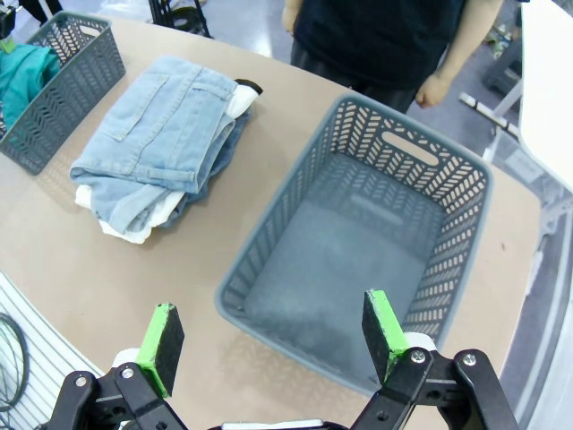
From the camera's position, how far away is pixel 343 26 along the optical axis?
1.865 feet

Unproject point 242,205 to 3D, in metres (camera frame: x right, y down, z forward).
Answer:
(-0.064, -0.024, 0.463)

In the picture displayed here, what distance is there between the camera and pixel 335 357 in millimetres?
390

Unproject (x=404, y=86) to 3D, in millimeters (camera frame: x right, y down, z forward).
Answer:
(269, -311, 670)

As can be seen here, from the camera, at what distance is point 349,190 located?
46.9 cm

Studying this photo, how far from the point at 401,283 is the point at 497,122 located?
5.869 ft

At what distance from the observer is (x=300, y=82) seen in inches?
21.46

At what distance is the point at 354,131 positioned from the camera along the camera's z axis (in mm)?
433

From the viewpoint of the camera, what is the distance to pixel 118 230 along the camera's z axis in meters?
0.352

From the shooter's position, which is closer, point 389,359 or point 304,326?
point 389,359

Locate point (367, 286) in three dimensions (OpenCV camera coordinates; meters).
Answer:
(0.108, 0.085, 0.423)

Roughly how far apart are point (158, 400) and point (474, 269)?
1.590ft

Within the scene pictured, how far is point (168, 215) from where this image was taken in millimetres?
398

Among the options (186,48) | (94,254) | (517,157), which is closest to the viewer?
(94,254)

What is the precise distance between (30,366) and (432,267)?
78.4cm

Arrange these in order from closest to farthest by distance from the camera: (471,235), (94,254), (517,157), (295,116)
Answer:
(471,235) → (94,254) → (295,116) → (517,157)

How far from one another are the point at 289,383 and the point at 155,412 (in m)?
0.348

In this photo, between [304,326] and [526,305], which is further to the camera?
[526,305]

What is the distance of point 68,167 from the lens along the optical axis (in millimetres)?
481

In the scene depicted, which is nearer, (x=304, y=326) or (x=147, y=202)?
(x=147, y=202)

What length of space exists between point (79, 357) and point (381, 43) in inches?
33.79

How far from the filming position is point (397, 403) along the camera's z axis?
0.076m

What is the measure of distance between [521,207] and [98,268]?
0.709 m
